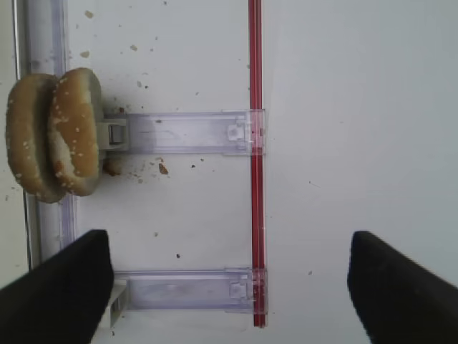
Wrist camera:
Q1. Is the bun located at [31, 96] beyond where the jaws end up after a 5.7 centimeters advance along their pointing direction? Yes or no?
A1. yes

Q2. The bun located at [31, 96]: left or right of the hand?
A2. left

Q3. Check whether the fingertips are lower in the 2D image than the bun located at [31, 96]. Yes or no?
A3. yes

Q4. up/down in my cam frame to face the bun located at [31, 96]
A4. up

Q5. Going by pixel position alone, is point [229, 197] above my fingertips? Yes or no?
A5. yes

